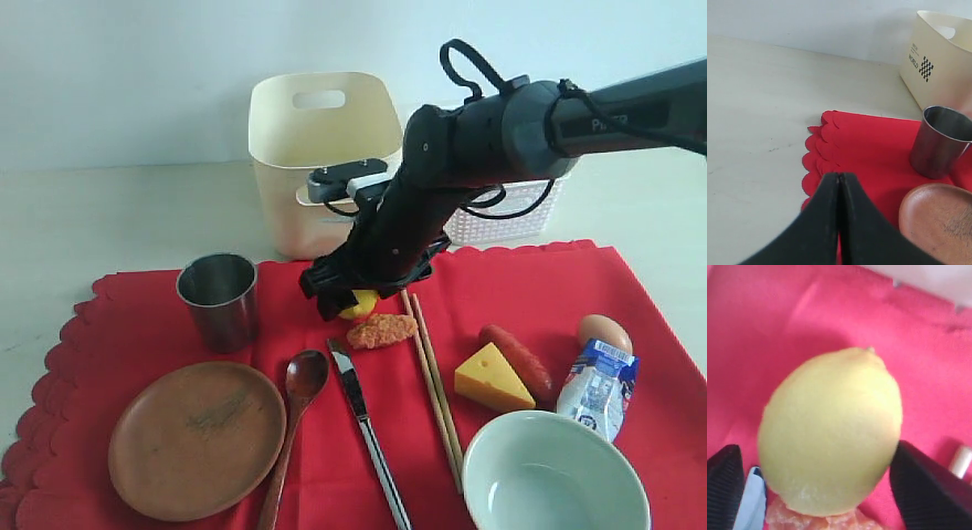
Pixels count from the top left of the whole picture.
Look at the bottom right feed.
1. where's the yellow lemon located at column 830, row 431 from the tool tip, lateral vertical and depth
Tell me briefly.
5 mm to the right, 24 mm up and 15 mm back from the fingertips.
